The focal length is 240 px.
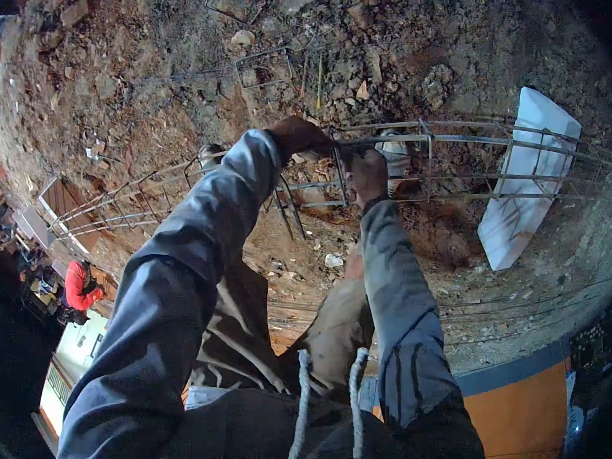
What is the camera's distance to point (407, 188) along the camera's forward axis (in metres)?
0.735

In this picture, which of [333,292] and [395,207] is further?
[333,292]

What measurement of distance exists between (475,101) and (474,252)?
0.720 metres

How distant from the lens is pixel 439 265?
3.293 feet

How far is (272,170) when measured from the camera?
0.939 feet

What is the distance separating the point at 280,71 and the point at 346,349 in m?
0.675

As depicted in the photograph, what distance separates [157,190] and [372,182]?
0.929 m

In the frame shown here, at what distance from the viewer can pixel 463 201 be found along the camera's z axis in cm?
70.0

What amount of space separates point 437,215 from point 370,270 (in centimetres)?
60.1

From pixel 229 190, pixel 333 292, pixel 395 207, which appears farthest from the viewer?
pixel 333 292

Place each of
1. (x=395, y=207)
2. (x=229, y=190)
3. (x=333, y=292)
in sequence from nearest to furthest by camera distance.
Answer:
(x=229, y=190) → (x=395, y=207) → (x=333, y=292)

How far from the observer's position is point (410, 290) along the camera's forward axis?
0.291 m

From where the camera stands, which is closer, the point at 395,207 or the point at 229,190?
the point at 229,190

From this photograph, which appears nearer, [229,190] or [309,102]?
[229,190]

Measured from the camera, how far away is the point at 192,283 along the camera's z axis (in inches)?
8.12

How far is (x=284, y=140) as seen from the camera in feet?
0.947

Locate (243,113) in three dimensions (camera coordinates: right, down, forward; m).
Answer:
(-0.186, -0.357, 0.646)

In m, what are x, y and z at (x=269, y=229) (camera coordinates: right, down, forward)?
(-0.159, 0.001, 1.018)

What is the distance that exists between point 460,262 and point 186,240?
3.838ft

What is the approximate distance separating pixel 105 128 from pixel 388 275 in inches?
44.08

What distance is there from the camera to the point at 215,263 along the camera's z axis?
23.4 cm

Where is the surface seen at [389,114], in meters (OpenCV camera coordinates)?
(0.225, -0.299, 0.542)

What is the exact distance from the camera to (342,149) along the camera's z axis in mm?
389
